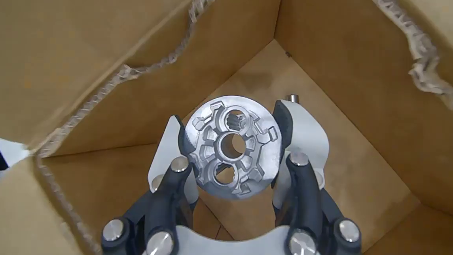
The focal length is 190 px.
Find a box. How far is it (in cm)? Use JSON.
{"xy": [130, 13], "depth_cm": 10.4}
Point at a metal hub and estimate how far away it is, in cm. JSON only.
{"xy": [225, 118], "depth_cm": 10.8}
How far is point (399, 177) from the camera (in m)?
0.238
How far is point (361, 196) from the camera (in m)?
0.240
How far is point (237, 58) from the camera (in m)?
0.235
